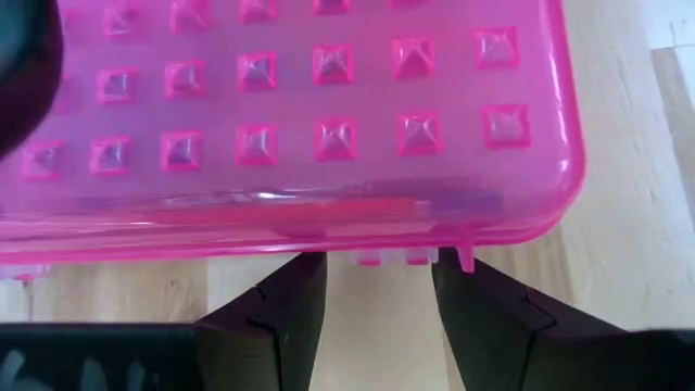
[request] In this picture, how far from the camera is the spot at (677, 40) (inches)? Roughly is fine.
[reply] Somewhere near 5 inches.
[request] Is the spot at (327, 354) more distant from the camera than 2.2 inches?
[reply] Yes
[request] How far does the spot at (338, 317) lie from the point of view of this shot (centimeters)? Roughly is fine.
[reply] That's 13 centimeters.
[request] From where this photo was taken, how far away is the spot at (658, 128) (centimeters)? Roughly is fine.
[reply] The spot at (658, 128) sits about 13 centimeters away.
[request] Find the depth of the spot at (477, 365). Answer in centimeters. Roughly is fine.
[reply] That's 8 centimeters.
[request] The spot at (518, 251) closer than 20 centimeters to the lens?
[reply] Yes
